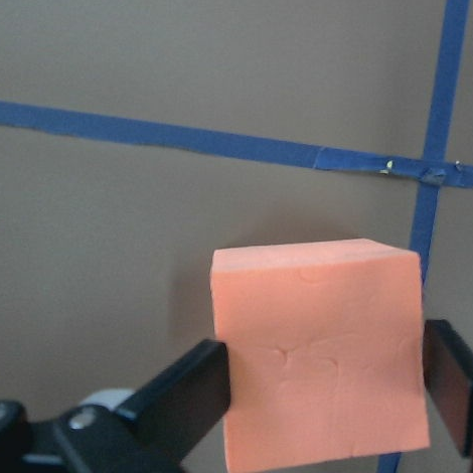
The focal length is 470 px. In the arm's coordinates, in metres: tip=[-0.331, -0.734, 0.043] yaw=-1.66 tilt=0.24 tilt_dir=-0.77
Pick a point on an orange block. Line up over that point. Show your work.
Orange block: pixel (319, 352)
Where the gripper would land: (320, 344)
Offset right in the picture ≈ -0.003 m
Offset up in the picture ≈ 0.003 m
Picture right, in the arm's axes = (cos(yaw), sin(yaw)) = (cos(-1.66), sin(-1.66)) = (-0.089, -0.996)
Picture up, in the arm's axes = (-sin(yaw), cos(yaw)) = (0.996, -0.089)
Move = offset right · picture right + offset up · picture up = -0.003 · (-0.089, -0.996) + 0.003 · (0.996, -0.089) = (0.003, 0.003) m
Target = tip + move = (-0.331, -0.734) + (0.003, 0.003) = (-0.328, -0.731) m
Length of the move = √(0.003² + 0.003²) = 0.004 m
Already lined up (within 0.02 m)? 0.004 < 0.02, so yes
